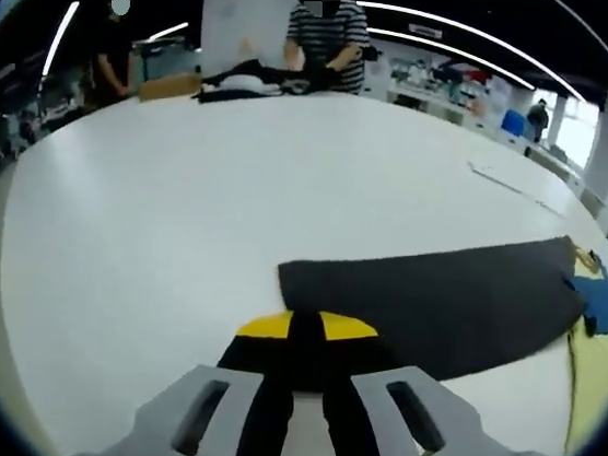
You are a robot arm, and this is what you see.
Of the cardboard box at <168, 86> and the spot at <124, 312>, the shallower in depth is the spot at <124, 312>.
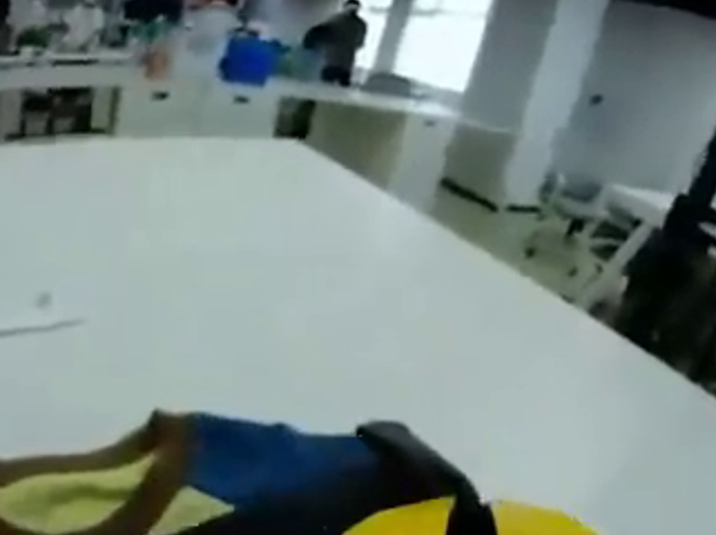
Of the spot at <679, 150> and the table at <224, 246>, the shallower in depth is the table at <224, 246>.
